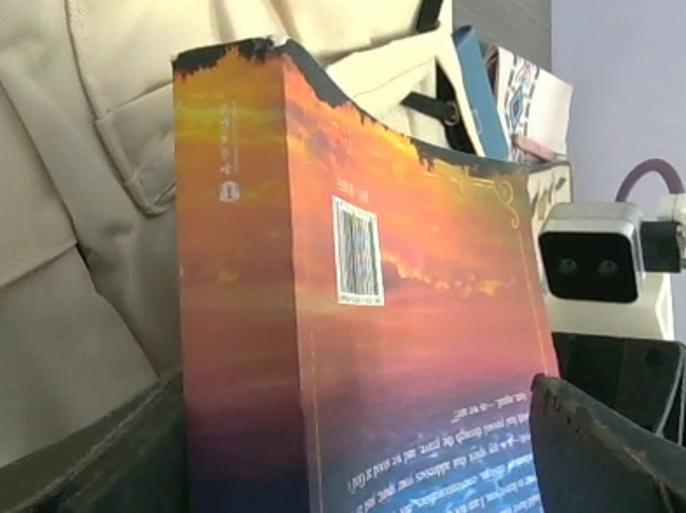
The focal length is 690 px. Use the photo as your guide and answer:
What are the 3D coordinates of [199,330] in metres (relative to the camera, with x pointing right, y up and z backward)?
(-0.025, -0.013, -0.122)

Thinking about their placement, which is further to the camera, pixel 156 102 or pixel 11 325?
pixel 156 102

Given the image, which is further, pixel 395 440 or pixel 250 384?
pixel 395 440

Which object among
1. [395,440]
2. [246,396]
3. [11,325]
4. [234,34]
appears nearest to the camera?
[246,396]

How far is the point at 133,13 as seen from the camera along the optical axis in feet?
0.698

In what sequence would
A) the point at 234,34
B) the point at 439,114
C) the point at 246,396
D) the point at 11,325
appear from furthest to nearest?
the point at 439,114, the point at 234,34, the point at 11,325, the point at 246,396

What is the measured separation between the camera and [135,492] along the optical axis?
0.101 metres

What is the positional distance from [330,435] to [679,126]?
76.0cm

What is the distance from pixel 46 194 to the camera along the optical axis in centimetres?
19.3

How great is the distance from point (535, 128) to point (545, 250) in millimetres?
419

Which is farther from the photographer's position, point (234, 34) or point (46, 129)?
point (234, 34)

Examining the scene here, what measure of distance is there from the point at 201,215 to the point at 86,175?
0.094 metres

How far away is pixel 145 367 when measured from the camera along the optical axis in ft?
0.720

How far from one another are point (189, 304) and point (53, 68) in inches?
4.16

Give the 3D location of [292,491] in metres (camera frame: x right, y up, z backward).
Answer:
(-0.008, -0.039, -0.113)

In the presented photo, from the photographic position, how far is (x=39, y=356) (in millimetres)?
190

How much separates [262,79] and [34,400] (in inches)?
4.61

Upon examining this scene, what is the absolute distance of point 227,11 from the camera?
0.237m

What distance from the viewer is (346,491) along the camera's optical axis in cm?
12.3

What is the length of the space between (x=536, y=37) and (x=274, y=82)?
2.193 feet

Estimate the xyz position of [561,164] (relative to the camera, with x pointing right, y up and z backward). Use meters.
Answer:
(0.232, 0.097, -0.722)

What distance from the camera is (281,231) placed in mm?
122

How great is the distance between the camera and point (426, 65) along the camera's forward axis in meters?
0.387
